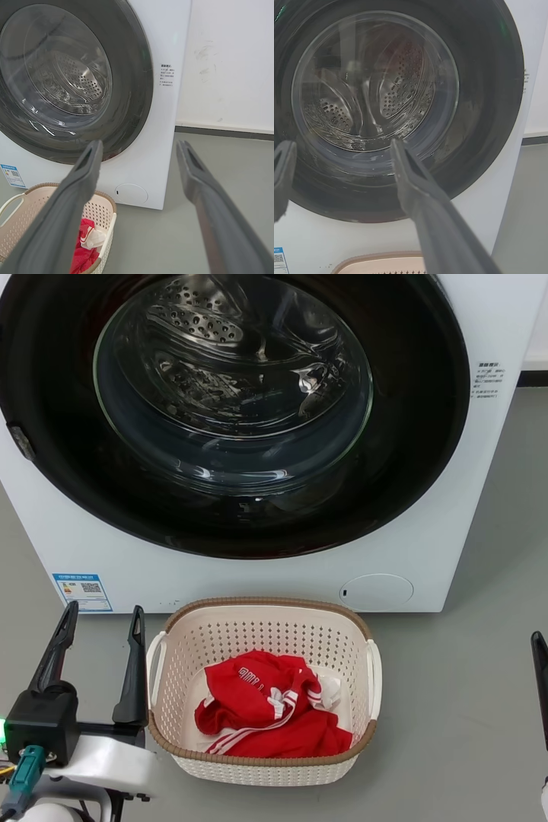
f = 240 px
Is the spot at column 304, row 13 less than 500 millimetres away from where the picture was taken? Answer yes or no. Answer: yes
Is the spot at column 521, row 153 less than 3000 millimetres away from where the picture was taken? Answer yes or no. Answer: yes
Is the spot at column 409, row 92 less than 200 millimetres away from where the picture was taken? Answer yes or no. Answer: no
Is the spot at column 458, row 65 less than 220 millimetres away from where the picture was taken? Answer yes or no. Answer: no
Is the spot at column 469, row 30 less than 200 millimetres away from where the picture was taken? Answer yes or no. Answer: no
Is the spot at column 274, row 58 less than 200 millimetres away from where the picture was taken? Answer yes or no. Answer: no
